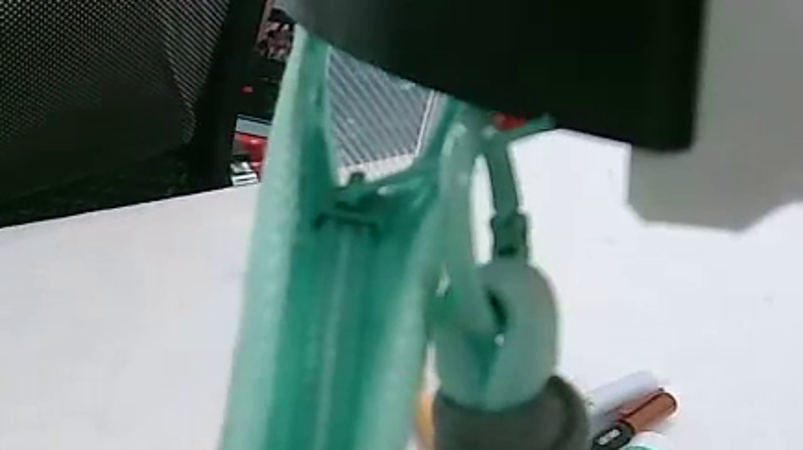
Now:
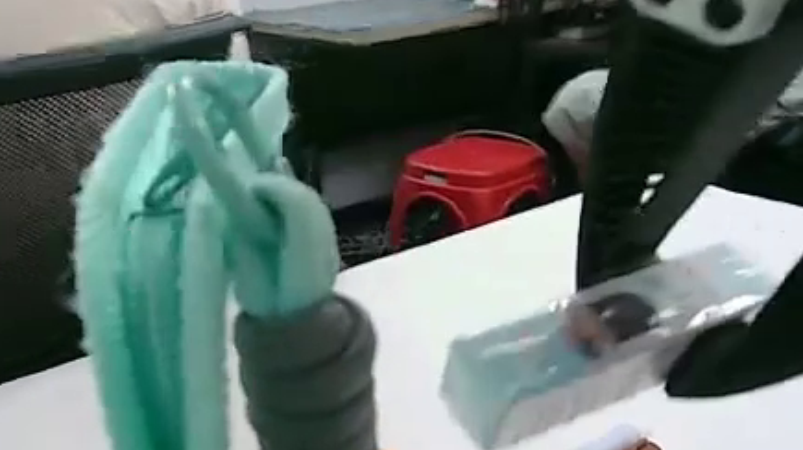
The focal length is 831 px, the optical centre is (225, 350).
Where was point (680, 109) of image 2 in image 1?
moved
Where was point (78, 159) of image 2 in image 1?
out of view
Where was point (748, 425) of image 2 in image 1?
[763, 390]
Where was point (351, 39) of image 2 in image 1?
out of view
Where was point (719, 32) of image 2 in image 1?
out of view
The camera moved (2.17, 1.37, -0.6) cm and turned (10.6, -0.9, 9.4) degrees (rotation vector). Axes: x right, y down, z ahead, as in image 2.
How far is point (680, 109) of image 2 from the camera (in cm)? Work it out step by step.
Same point in image 1: it moved, so can't triangulate
Depth ≈ 14.6 cm
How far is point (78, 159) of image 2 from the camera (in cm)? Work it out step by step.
Same point in image 1: out of view, so can't triangulate
Depth ≈ 65.3 cm
